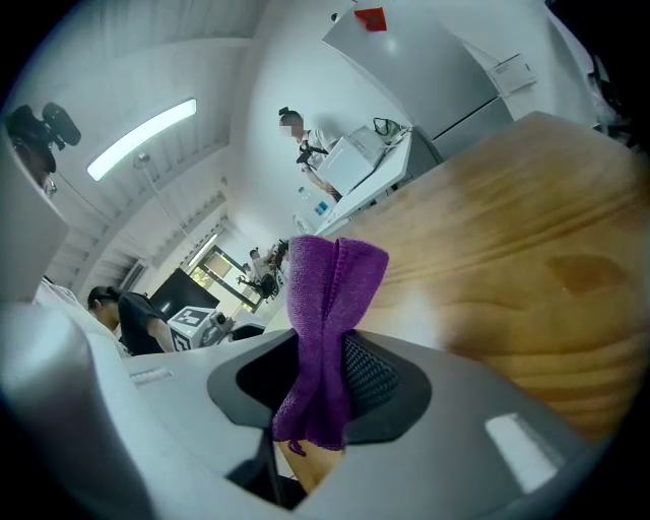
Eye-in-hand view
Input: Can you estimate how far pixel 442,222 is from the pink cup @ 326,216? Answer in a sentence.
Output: This image doesn't seem to have a pink cup in it.
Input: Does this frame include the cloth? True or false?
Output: true
